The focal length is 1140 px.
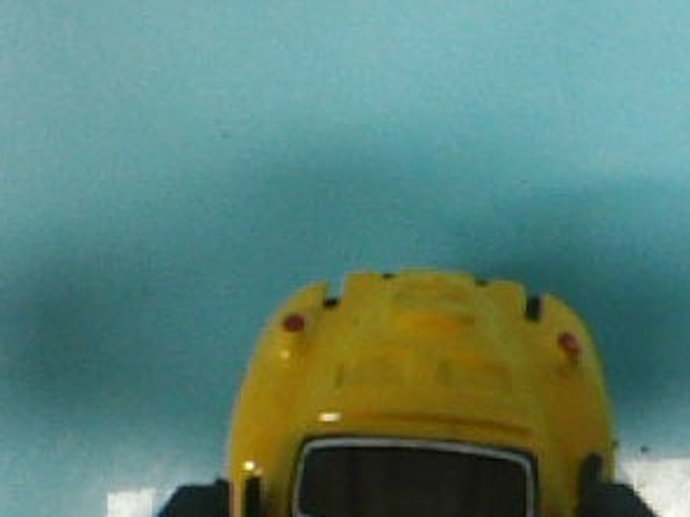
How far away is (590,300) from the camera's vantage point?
0.182 metres

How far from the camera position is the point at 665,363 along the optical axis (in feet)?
0.596

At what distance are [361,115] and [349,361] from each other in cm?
6.9

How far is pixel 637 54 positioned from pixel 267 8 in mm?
59

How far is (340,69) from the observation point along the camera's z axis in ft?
0.598

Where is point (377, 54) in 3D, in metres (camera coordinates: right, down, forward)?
(0.005, -0.032, 0.182)

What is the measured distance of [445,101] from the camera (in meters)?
0.182

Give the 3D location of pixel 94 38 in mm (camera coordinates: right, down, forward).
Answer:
(-39, -34, 184)

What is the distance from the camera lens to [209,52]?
18.3 cm

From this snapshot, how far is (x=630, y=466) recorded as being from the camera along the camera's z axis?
0.598ft

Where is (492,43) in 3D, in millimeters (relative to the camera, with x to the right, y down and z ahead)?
(23, -34, 181)

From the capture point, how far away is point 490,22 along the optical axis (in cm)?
18.1

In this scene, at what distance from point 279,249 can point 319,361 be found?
60mm

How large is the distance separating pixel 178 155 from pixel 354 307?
6.4cm

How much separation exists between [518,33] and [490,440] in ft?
0.285

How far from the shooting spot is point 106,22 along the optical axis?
0.602ft

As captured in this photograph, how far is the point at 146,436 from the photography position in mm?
185

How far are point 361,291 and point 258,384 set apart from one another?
1.6cm
